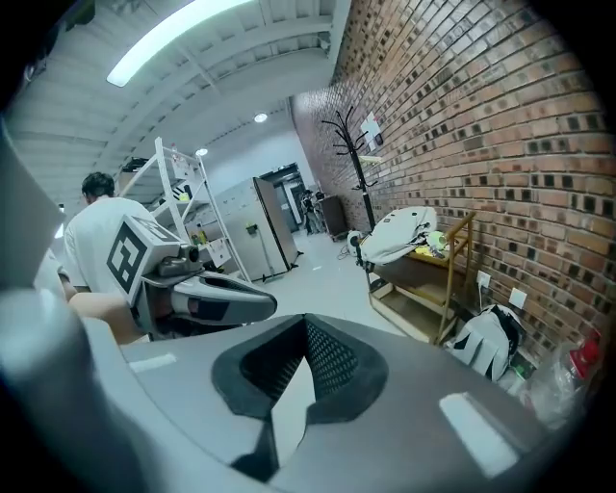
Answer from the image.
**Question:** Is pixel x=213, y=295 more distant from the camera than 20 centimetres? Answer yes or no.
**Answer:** No

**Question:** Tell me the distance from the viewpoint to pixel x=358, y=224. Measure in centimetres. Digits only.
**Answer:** 257.5

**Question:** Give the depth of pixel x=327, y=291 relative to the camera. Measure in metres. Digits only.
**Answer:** 1.712

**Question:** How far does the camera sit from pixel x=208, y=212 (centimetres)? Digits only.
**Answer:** 243.1

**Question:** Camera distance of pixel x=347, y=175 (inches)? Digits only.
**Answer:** 88.3

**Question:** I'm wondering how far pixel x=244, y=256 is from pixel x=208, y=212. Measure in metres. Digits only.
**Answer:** 1.125

